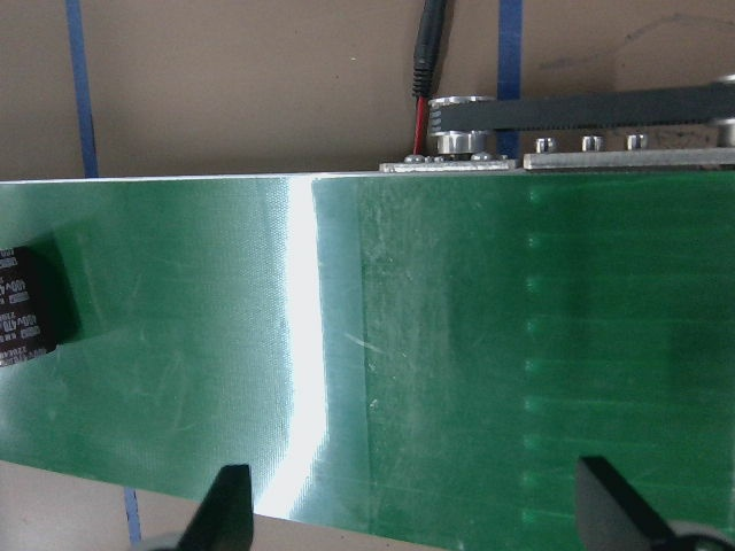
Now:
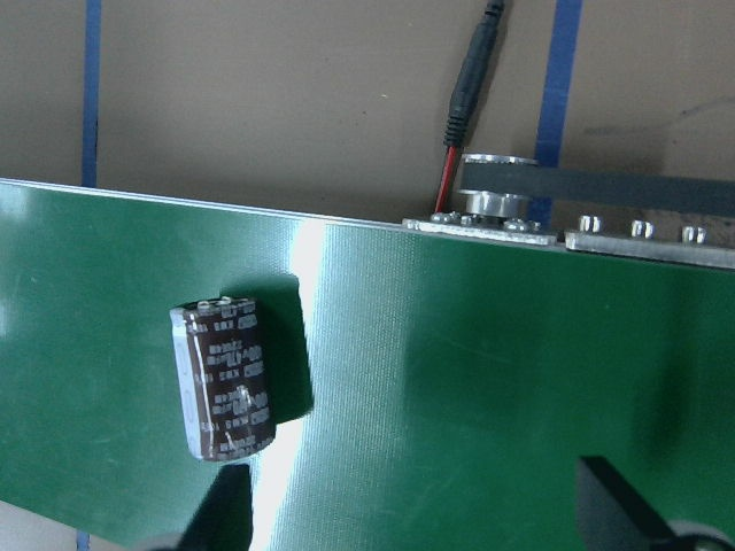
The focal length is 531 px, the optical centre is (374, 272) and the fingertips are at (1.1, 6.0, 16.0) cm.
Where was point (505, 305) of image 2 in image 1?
[479, 230]
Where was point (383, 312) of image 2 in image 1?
[370, 256]
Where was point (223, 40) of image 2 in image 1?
[197, 26]
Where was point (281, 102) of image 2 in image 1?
[259, 77]
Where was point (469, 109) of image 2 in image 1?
[432, 60]
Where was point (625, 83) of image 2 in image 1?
[571, 17]
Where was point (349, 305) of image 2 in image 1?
[339, 252]
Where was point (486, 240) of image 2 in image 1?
[454, 172]
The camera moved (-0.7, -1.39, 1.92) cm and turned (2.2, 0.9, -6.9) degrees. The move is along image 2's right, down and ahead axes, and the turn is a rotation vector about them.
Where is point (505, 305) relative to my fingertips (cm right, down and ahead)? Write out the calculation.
Same point in image 1: (479, 230)
Lens distortion: small
Without the rotation = (479, 230) rotated by (-2.2, -0.9, 6.9) degrees = (473, 263)
Shift in y = 263 - 305 = -42 px
Pixels from centre = 263 - 272 = -9 px
Depth = (focal length · move down - pixels from centre · move ahead) / shift = (531 · (-1.39) - (-9) · 1.92) / (-42) = (-738.09 - (-17.28)) / (-42) = -720.81 / (-42) = 17.2 cm
Right of the camera = (x - centre x) · depth / focal length = (505 - 374) · 17.2 / 531 = 4.2 cm
Down from the camera = (y - centre y) · depth / focal length = (305 - 272) · 17.2 / 531 = 1.1 cm
Offset = (right, down, depth) - fingertips = (4.2, 1.1, 17.2) - (1.1, 6.0, 16.0) = (3.1, -4.9, 1.2) cm
Would closing now pinch that exact spot? no
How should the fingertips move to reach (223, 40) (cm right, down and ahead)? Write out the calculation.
Same point in image 1: (197, 26)
Lens distortion: small
Without the rotation = (197, 26) rotated by (-2.2, -0.9, 6.9) degrees = (220, 30)
Shift in y = 30 - 40 = -10 px
Pixels from centre = 30 - 272 = -242 px
Depth = (focal length · move down - pixels from centre · move ahead) / shift = (531 · (-1.39) - (-242) · 1.92) / (-10) = (-738.09 - (-464.64)) / (-10) = -273.45 / (-10) = 27.3 cm
Right of the camera = (x - centre x) · depth / focal length = (223 - 374) · 27.3 / 531 = -7.8 cm
Down from the camera = (y - centre y) · depth / focal length = (40 - 272) · 27.3 / 531 = -11.9 cm
Offset = (right, down, depth) - fingertips = (-7.8, -11.9, 27.3) - (1.1, 6.0, 16.0) = (-8.9, -17.9, 11.3) cm
Would closing now pinch that exact spot? no
